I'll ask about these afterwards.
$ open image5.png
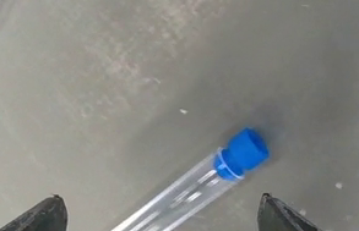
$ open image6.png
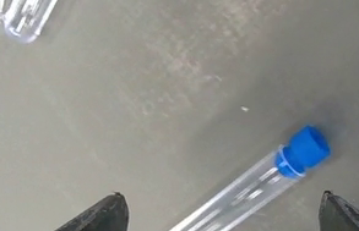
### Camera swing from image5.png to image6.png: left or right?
Left

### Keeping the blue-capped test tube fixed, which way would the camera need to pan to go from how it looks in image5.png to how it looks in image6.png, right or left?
Left

